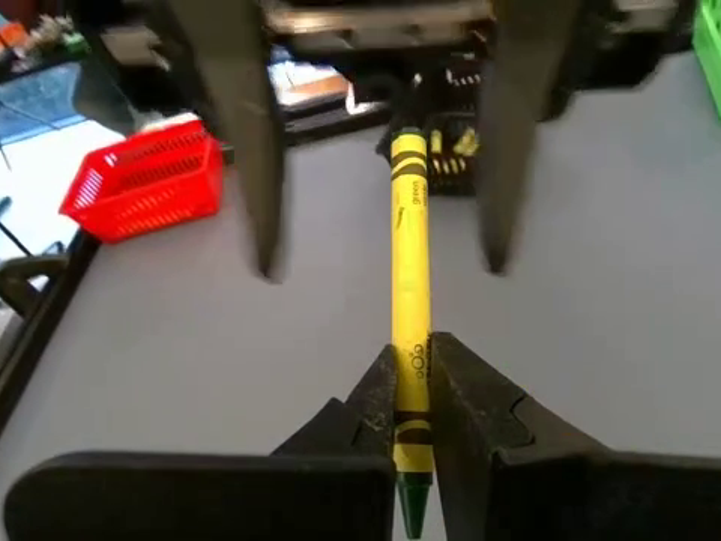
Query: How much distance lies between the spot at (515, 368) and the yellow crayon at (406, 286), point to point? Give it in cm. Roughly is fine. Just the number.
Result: 21
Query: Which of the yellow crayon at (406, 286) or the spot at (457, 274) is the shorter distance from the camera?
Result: yellow crayon at (406, 286)
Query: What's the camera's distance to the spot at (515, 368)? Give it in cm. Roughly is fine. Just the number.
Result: 29
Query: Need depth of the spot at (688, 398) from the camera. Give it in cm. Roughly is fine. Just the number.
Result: 25
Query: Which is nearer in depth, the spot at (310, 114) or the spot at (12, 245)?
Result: spot at (310, 114)
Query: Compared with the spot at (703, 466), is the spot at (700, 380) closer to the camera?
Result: Nope.
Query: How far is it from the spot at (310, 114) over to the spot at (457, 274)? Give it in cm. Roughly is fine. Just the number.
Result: 30
